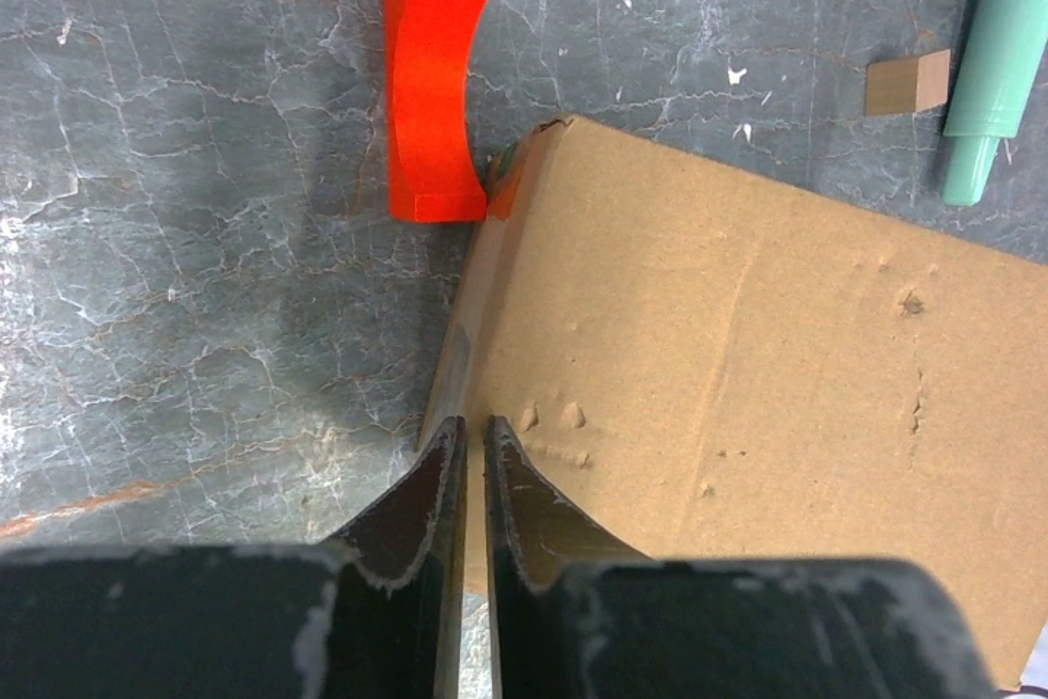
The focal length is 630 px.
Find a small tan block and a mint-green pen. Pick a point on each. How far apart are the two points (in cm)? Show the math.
Small tan block: at (906, 80), depth ≈ 29.4 cm
Mint-green pen: at (1009, 32), depth ≈ 31.3 cm
Gap across the image ≈ 7.2 cm
Depth gap = 31.3 − 29.4 = 1.9 cm
Distance = √(gap across the image² + depth gap²) = √(7.2² + 1.9²) = 7.4 cm
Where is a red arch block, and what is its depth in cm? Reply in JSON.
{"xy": [431, 40], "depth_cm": 18.4}
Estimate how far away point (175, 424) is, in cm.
20.0
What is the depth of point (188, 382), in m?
0.20
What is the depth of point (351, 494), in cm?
23.7
